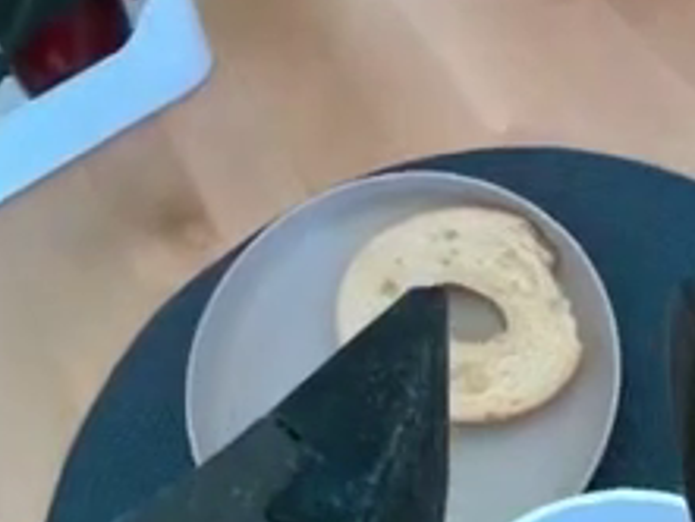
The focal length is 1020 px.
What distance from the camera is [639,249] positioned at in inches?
18.08

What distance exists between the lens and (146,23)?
50.3 centimetres

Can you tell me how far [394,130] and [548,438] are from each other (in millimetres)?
181

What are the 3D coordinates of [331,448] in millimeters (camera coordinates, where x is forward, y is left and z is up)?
(71, 1, -12)

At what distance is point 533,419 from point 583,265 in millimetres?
71

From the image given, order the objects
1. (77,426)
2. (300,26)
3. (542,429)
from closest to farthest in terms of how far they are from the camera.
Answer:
(542,429)
(77,426)
(300,26)

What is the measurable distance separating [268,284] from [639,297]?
17.1 centimetres

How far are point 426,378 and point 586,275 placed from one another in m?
0.375

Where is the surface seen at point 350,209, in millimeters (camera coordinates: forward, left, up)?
(492, -3, 26)

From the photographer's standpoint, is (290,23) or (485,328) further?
(290,23)

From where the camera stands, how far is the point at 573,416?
1.402 ft

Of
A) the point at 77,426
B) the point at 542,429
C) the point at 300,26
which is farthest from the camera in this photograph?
the point at 300,26

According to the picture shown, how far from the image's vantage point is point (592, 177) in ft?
1.579

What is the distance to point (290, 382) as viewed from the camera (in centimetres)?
46.2

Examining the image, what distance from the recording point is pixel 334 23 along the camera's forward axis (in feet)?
1.856

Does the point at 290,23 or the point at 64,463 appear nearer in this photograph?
the point at 64,463

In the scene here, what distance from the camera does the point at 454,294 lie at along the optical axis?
1.515ft

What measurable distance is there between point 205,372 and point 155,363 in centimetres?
3.6

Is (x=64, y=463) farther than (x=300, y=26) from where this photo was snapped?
No

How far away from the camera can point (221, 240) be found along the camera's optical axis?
20.48 inches

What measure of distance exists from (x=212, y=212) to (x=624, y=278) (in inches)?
8.25

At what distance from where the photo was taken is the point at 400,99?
0.532 meters

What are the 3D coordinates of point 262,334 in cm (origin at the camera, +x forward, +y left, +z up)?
(47.6, 3.7, -3.3)
